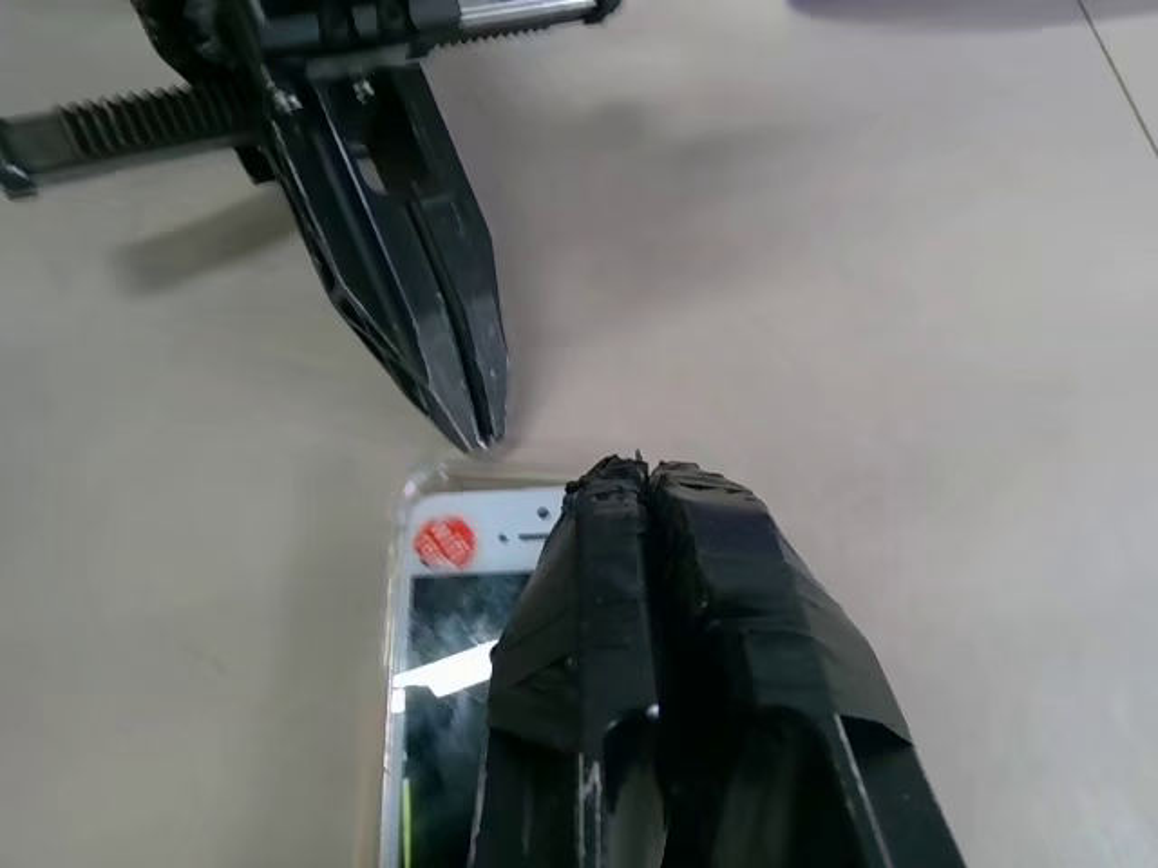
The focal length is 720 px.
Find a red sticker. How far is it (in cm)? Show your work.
Location: (444, 543)
Edges: (415, 543), (474, 543)
Size in the image = 474 - 415 = 59 px
Physical size: about 1.2 cm
Distance from the camera = focal length * physical size / size in the image = 720 * 1.2 / 59 = 14.6 cm
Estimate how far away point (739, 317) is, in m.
0.17
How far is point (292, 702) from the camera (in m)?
0.13
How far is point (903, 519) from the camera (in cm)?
15.4
